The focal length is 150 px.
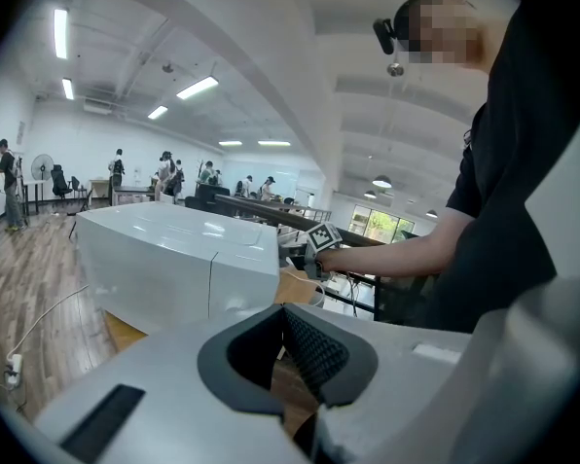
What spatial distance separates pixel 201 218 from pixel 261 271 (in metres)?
0.261

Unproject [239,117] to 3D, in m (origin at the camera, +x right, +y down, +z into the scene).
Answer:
(-1.434, -3.359, 3.476)

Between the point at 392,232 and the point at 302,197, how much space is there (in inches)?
144.07

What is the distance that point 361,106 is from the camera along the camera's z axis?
2.492m

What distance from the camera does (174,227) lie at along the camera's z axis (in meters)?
0.241

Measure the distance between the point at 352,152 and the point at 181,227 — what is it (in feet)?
16.899

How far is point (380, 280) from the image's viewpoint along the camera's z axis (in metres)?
0.551

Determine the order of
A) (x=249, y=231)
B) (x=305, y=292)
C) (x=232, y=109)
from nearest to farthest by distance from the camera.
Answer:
(x=249, y=231), (x=305, y=292), (x=232, y=109)

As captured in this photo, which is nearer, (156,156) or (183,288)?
(183,288)

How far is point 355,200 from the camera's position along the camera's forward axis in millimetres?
5402

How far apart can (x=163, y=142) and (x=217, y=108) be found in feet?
7.592

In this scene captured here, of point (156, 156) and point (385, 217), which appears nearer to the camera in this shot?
point (156, 156)

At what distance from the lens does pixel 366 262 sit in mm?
355

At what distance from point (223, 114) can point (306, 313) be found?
5.182m

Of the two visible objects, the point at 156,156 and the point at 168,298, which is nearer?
the point at 168,298

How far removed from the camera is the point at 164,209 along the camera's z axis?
329mm

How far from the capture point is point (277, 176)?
16.971ft

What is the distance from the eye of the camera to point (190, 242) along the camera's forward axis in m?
0.203

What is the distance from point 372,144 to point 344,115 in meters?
1.211

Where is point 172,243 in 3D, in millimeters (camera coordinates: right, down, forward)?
(-174, 18, 183)

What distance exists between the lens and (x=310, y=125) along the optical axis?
2.126 m

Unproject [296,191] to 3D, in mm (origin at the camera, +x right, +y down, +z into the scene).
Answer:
(233, -1472, 5164)

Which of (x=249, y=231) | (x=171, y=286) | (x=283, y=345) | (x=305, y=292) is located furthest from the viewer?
(x=305, y=292)
